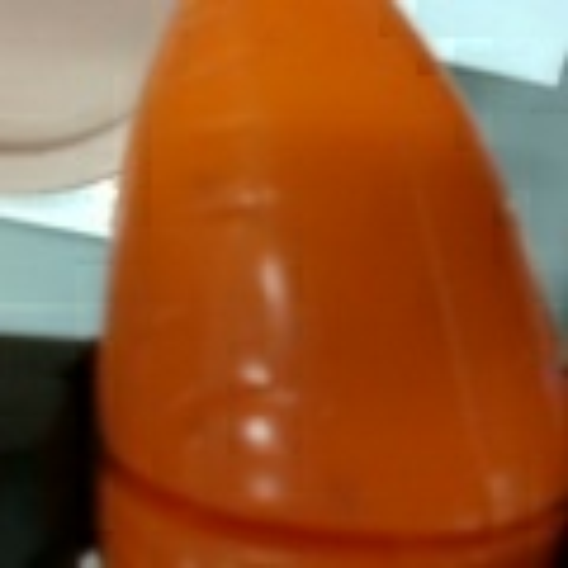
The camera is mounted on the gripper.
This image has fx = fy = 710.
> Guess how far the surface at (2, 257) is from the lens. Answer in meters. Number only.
0.233
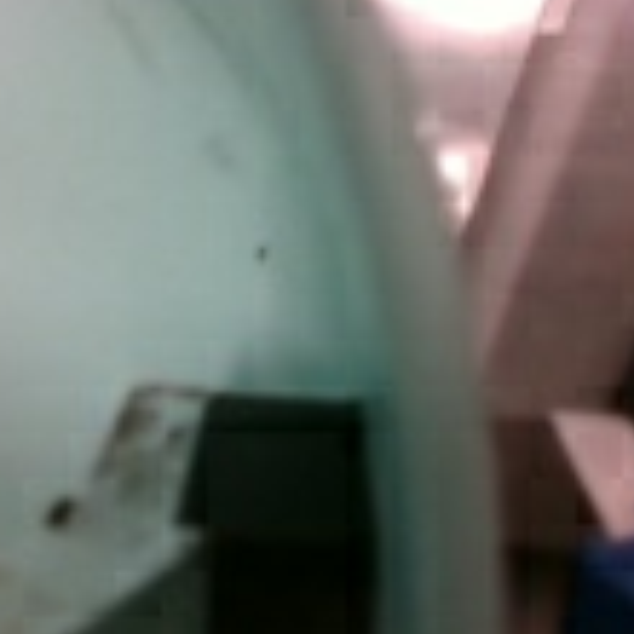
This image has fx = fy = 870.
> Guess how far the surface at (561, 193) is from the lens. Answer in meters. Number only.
0.157
